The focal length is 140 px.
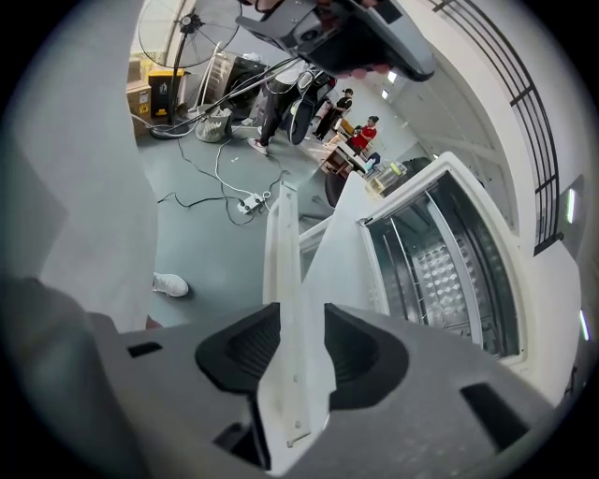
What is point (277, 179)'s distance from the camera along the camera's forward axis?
145.4 centimetres

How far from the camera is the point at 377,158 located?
433.5 cm

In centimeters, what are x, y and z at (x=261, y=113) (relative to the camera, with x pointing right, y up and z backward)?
(-67.9, 211.0, -194.1)

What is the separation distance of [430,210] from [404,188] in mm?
68

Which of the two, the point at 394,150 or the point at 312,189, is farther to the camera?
the point at 394,150

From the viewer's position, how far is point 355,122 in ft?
14.378

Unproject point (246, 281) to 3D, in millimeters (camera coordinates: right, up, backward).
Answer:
(-340, -290, -828)

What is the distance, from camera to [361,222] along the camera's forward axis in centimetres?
33.4

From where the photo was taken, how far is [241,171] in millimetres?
1225

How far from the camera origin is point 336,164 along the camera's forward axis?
231.8cm

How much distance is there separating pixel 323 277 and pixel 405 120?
6.642m

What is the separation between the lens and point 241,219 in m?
1.006

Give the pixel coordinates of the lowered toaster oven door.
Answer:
(283, 252)

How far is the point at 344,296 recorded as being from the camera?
0.238 metres

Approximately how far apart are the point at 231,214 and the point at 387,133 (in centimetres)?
625.5

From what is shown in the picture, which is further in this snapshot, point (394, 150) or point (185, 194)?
point (394, 150)

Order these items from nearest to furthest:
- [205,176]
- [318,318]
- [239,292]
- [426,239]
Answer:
[318,318]
[426,239]
[239,292]
[205,176]

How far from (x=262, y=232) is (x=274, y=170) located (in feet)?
2.756
